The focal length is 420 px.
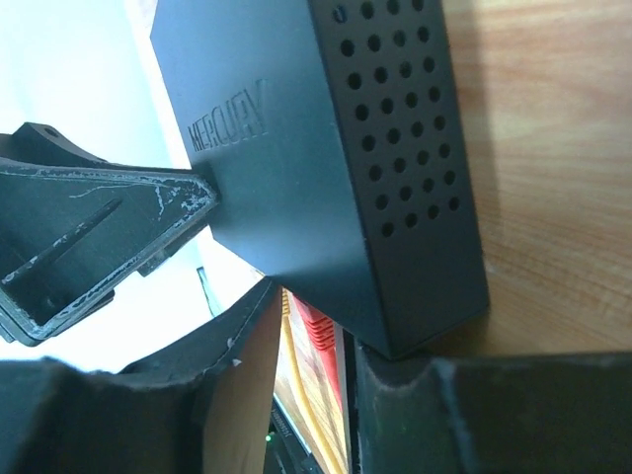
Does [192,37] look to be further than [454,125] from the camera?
Yes

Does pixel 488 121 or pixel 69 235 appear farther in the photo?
pixel 69 235

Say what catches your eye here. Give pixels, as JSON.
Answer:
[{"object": "yellow cable", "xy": [293, 366]}, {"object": "red plug", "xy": [316, 331]}]

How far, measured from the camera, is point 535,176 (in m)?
0.07

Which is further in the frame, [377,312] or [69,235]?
[69,235]

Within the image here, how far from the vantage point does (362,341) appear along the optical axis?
0.09 metres

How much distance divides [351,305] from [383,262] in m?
0.02

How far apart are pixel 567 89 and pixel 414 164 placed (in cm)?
2.5

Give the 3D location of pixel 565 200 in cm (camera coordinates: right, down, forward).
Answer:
(3.8, -0.5, 6.3)

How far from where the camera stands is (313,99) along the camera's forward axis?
0.230 ft

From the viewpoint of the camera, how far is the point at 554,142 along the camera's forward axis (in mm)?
61

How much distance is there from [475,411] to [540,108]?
0.05m

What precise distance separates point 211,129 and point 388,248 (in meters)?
0.09

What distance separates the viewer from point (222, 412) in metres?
0.07

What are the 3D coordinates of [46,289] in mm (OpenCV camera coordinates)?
(-102, 20, 162)

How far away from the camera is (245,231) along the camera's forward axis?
14.8cm

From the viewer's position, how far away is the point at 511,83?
0.07 metres

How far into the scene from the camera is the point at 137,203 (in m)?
0.16
